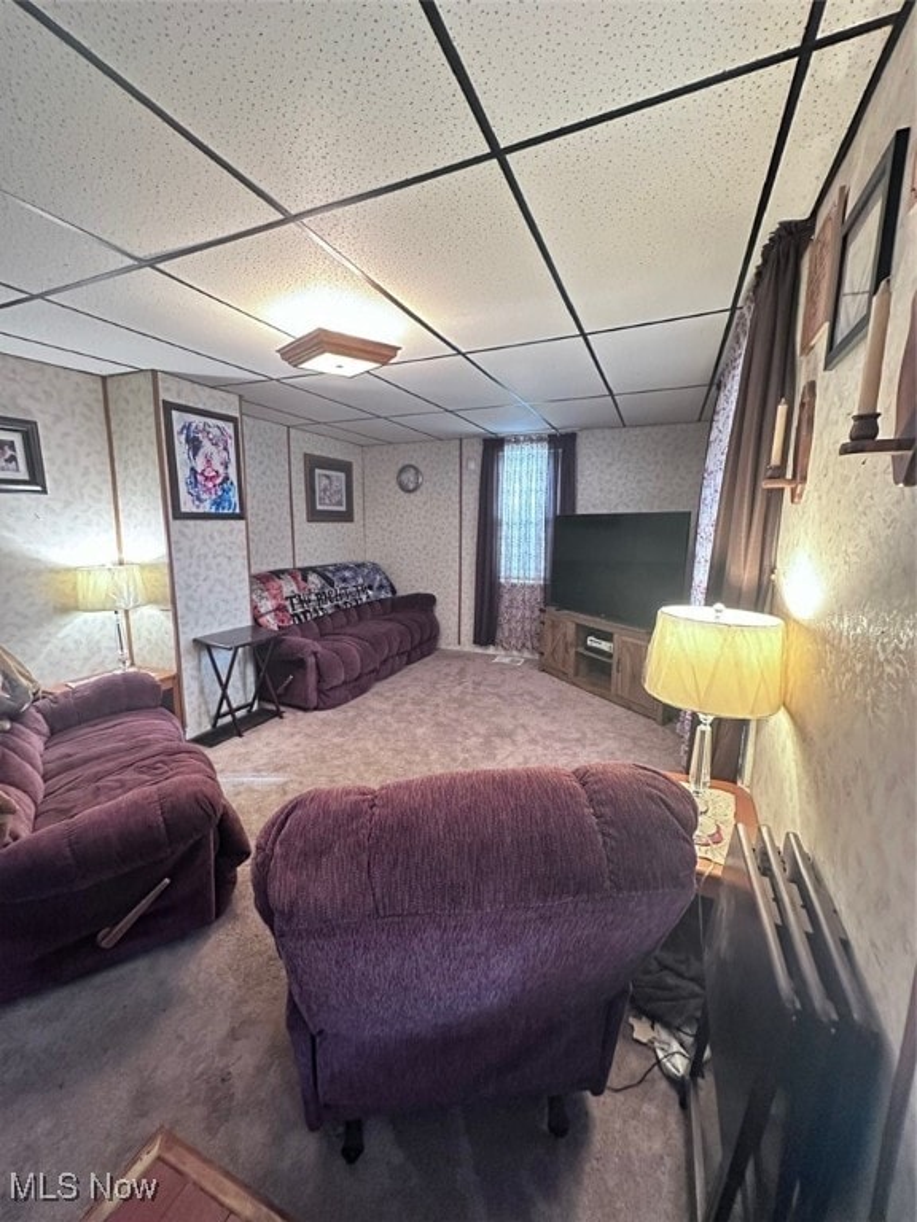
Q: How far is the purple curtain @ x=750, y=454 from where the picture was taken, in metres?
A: 1.90 metres
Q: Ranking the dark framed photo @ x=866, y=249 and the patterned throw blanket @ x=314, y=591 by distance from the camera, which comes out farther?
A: The patterned throw blanket
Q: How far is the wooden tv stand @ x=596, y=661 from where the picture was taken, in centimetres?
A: 472 centimetres
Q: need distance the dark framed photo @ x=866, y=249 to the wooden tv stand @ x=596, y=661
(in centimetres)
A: 372 centimetres
